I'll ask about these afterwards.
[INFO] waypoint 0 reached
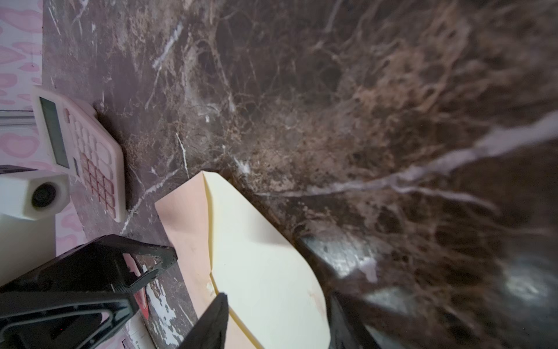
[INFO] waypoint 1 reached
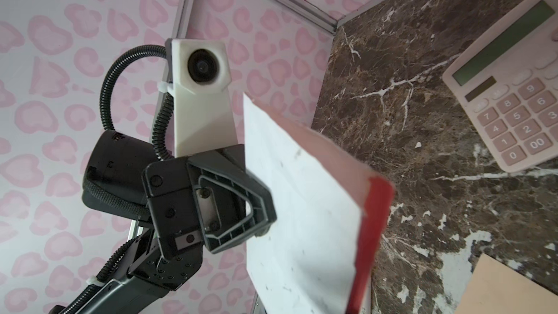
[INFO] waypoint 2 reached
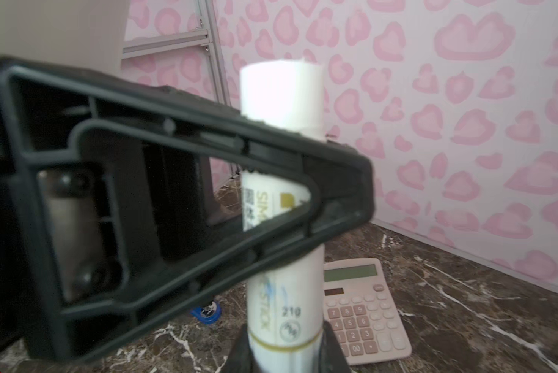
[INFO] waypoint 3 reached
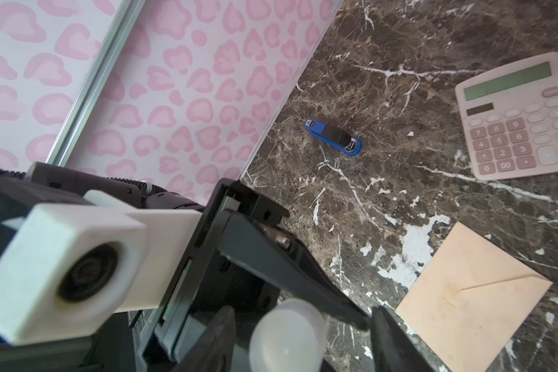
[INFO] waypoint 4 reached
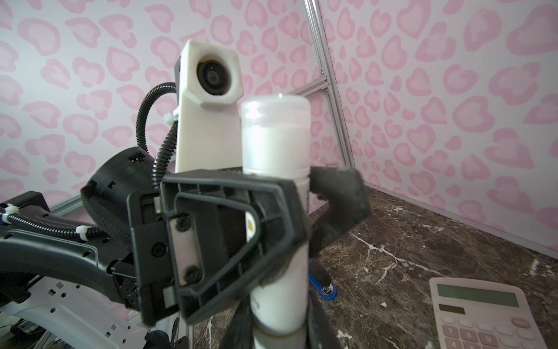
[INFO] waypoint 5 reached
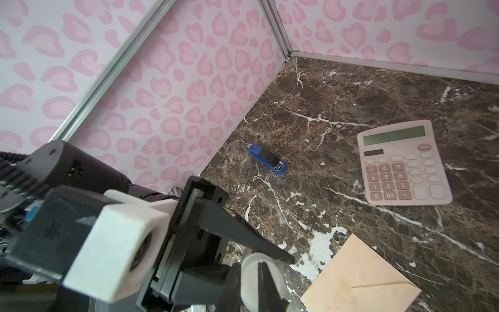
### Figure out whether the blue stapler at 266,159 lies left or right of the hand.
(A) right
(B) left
(A) right

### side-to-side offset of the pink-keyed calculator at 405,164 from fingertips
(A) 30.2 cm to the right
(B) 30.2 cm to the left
(A) 30.2 cm to the right

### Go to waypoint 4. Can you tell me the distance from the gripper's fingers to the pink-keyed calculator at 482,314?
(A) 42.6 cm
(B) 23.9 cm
(A) 42.6 cm

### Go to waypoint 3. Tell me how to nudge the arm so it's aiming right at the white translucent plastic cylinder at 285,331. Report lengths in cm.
0.5 cm to the left, 0.8 cm down

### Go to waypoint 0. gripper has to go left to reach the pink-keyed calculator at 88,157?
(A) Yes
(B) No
(A) Yes

